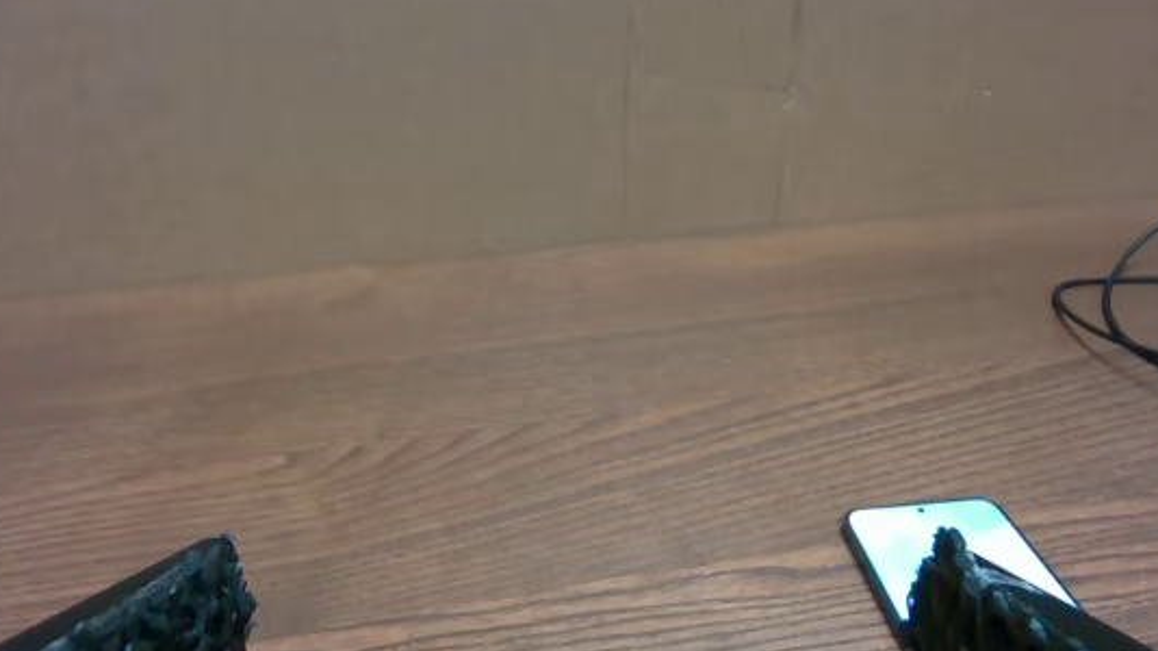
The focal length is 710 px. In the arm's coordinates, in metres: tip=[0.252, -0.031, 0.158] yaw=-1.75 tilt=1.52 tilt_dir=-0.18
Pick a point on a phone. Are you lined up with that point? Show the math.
Phone: at (888, 532)
Spot straight below the gripper: below the image
Offset right in the image ≈ 0.133 m
Offset up in the image ≈ 0.165 m
Image right, in the arm's axes = (cos(yaw), sin(yaw)) = (cos(-1.75), sin(-1.75)) = (-0.178, -0.984)
Image up, in the arm's axes = (-sin(yaw), cos(yaw)) = (0.984, -0.178)
Move = offset right × image right + offset up × image up = 0.133 × (-0.178, -0.984) + 0.165 × (0.984, -0.178) = (0.139, -0.160) m
New position = tip + move = (0.252, -0.031) + (0.139, -0.160) = (0.391, -0.191) m
Length of the move = √(0.139² + (-0.160)²) = 0.212 m
Lined up (within 0.02 m)? 0.212 ≥ 0.02, so no
